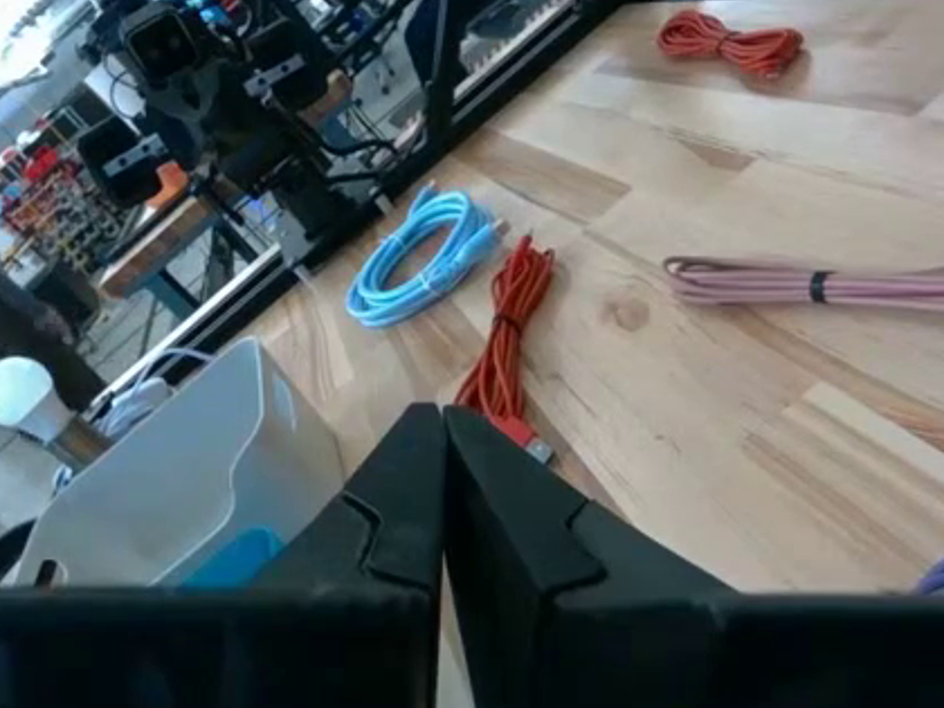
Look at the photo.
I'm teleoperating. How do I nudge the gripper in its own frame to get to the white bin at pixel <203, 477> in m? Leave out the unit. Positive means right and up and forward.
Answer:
[-0.135, -0.211, 0.331]
